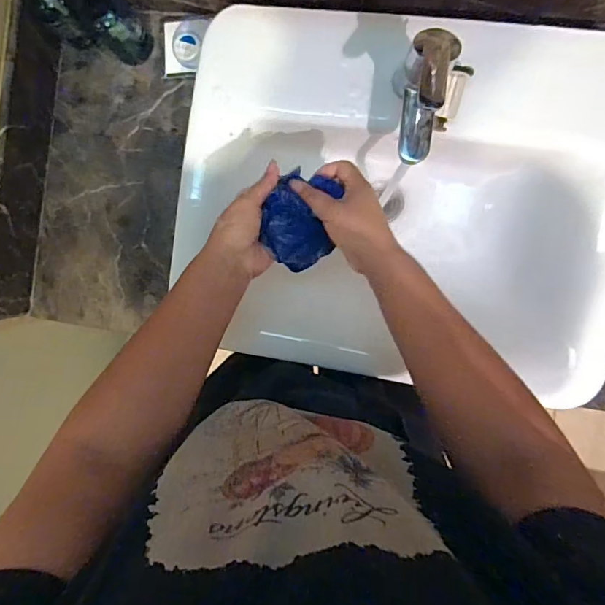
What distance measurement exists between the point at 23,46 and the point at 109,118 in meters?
0.140

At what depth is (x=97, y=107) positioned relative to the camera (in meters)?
0.614

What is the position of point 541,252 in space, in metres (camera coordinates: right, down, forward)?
(0.293, -0.065, 0.565)

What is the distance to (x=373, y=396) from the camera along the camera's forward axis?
0.512m

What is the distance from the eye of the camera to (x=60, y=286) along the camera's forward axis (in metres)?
0.660

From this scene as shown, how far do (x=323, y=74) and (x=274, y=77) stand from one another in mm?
62

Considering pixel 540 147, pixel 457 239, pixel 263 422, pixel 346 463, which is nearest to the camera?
pixel 346 463

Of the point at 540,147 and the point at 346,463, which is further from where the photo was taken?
the point at 540,147

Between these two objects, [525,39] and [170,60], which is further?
[170,60]

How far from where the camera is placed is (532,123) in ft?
1.810

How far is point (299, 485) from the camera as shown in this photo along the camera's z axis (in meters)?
0.265

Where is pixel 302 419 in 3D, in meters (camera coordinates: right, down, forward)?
(-0.002, 0.090, 0.348)

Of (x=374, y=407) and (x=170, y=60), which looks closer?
(x=374, y=407)

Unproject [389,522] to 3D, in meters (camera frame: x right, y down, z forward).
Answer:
(0.045, 0.117, 0.250)

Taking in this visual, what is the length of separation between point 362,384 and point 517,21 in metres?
0.490

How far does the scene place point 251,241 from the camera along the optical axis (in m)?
0.436

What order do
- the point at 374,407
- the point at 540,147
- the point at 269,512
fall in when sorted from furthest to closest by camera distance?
1. the point at 540,147
2. the point at 374,407
3. the point at 269,512

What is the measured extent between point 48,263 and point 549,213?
0.714 m

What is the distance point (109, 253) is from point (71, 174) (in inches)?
5.42

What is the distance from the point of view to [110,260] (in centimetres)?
64.8

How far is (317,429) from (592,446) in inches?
49.18

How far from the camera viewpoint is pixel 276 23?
1.665 feet

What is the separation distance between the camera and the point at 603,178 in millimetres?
524
